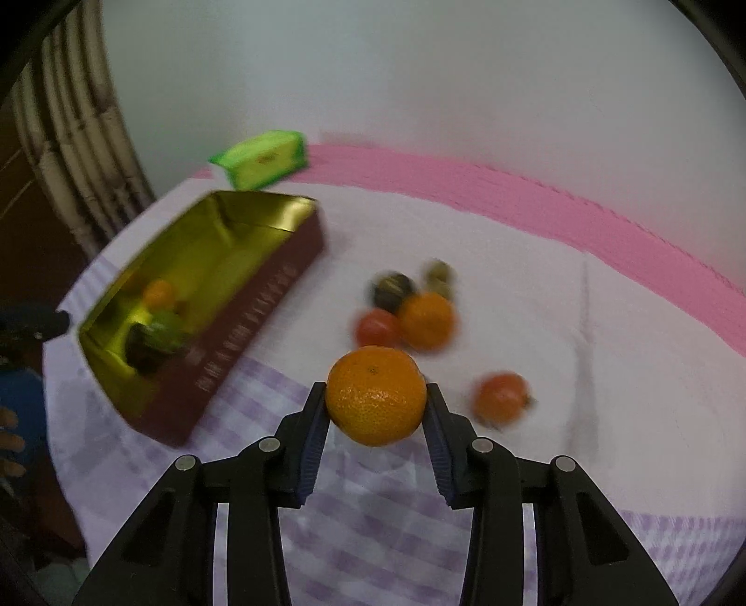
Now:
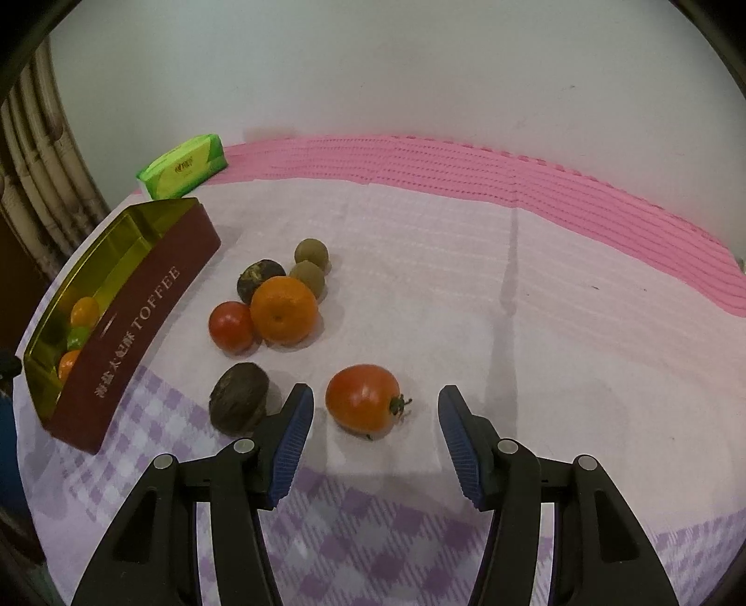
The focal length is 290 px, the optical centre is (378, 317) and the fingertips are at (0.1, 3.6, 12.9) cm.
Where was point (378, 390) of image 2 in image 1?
[517, 391]
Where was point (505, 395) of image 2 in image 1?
[588, 406]
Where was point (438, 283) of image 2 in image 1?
[536, 310]
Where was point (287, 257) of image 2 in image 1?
[411, 272]
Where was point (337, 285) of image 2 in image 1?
[459, 302]
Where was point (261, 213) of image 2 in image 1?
[364, 222]
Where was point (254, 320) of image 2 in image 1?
[406, 329]
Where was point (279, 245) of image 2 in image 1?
[394, 257]
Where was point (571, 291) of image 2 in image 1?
[626, 326]
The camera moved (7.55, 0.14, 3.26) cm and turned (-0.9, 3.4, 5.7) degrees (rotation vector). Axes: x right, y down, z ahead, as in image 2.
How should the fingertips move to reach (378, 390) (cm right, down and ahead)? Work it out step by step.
Same point in image 1: (517, 391)
Lens distortion: too large to triangulate
Depth ≈ 11.8 cm
Right of the camera = (x − centre x) × depth ÷ focal length = (378 − 378) × 11.8 ÷ 290 = 0.0 cm
Down from the camera = (y − centre y) × depth ÷ focal length = (390 − 317) × 11.8 ÷ 290 = 3.0 cm
Offset = (right, down, depth) − fingertips = (0.0, 3.0, 11.8) − (0.1, 3.6, 12.9) = (-0.1, -0.6, -1.1) cm
If I closed now, would that point be between the fingertips? yes
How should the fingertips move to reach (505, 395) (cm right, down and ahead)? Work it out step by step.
Same point in image 1: (588, 406)
Lens distortion: too large to triangulate
Depth ≈ 13.6 cm
Right of the camera ≈ 6.6 cm
Down from the camera ≈ 4.1 cm
Offset = (right, down, depth) − fingertips = (6.6, 4.1, 13.6) − (0.1, 3.6, 12.9) = (6.5, 0.5, 0.7) cm
If I closed now, would that point be between the fingertips? no
